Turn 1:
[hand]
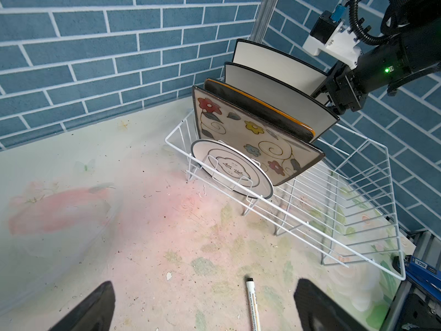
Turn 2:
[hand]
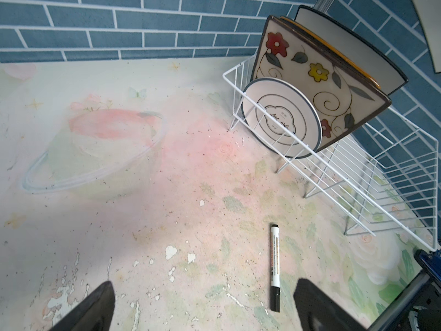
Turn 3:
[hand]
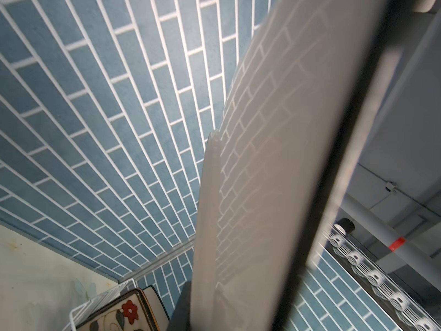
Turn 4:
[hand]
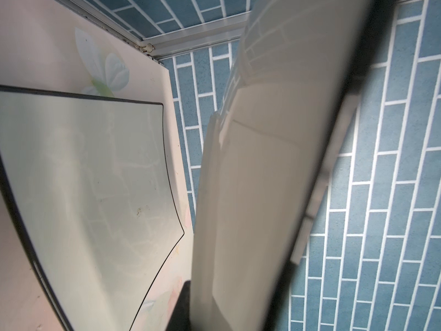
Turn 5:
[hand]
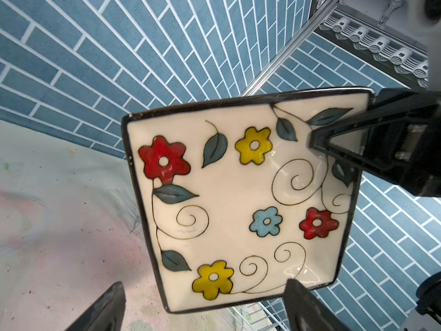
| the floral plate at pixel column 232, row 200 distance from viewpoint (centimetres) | 16.7 |
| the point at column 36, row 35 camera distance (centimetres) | 30.9 |
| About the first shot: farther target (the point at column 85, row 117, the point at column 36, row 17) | point at column 85, row 117 |
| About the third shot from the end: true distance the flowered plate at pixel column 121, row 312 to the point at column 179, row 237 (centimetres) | 78.8 |
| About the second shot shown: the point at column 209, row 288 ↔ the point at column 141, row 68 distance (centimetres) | 49.6 |
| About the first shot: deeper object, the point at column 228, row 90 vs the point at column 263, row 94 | point at column 263, row 94 |
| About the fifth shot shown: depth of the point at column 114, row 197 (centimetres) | 41.7 |
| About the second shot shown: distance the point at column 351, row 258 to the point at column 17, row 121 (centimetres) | 70.1 |
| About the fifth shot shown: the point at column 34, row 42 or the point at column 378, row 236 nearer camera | point at column 34, row 42 |
